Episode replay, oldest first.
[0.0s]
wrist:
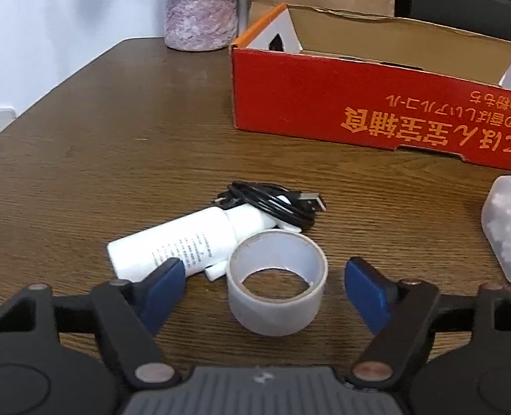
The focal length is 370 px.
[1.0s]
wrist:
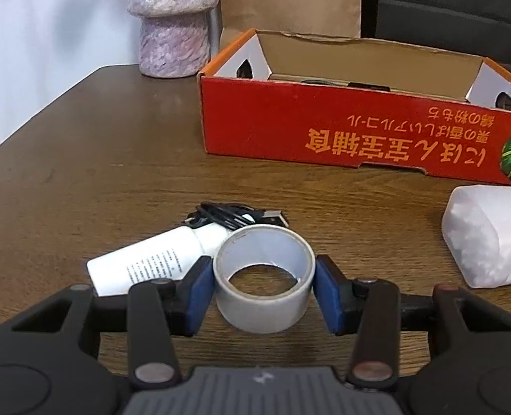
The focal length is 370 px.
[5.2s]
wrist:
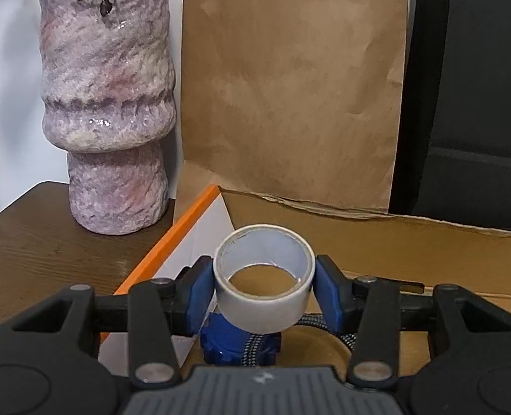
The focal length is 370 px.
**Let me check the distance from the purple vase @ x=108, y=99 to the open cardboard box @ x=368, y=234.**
From the purple vase @ x=108, y=99 to the open cardboard box @ x=368, y=234 it is 24.1 centimetres.

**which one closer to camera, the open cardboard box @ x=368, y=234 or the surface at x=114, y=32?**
Comparing the open cardboard box @ x=368, y=234 with the surface at x=114, y=32, the nearer to the camera is the surface at x=114, y=32.

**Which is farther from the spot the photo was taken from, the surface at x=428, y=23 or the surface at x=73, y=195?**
Out of the surface at x=428, y=23 and the surface at x=73, y=195, the one further from the camera is the surface at x=73, y=195.

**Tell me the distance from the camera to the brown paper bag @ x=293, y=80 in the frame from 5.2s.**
Along the camera's viewing axis, the brown paper bag @ x=293, y=80 in the frame from 5.2s is 30.1 centimetres out.

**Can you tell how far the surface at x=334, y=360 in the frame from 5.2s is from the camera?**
The surface at x=334, y=360 in the frame from 5.2s sits 24.1 centimetres from the camera.

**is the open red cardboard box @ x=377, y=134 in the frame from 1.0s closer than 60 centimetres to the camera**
yes

